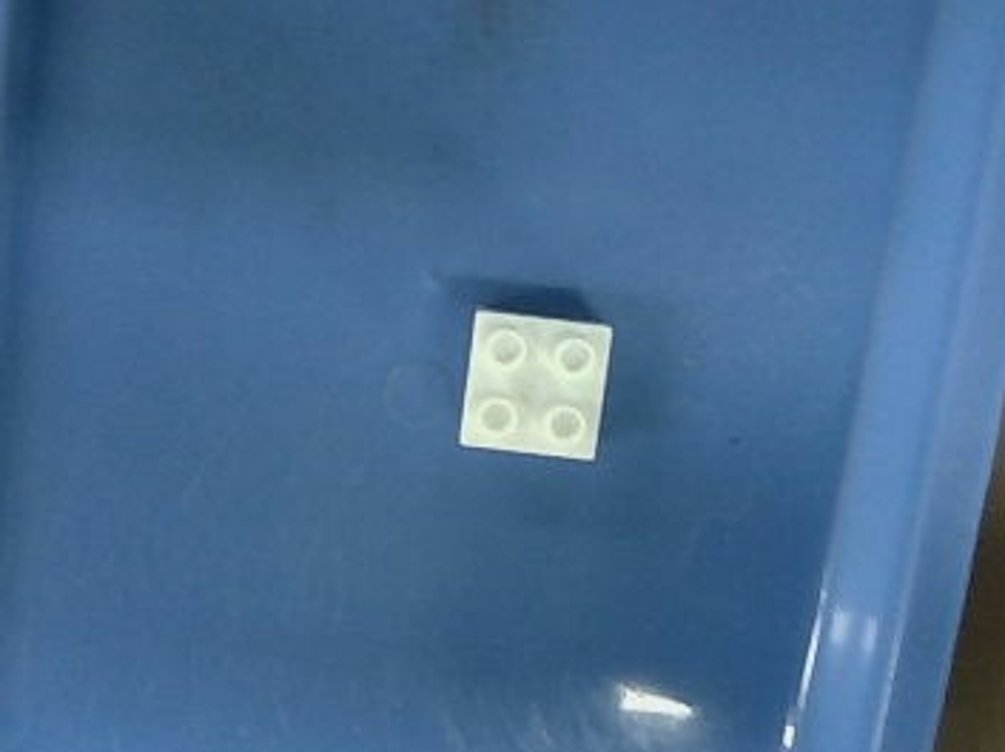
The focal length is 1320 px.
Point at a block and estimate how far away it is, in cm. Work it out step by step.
Location: (533, 400)
Edge pixels: (469, 377), (605, 394)
Span in the image = sqrt((605 - 469)**2 + (394 - 377)**2) = 137 px
Real span ~ 3.6 cm
Depth = focal length * real span / span in the image = 1320 * 3.6 / 137 = 34.7 cm
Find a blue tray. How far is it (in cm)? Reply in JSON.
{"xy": [274, 49], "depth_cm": 34.2}
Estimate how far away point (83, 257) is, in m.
0.349
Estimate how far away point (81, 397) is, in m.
0.355
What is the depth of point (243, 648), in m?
0.367
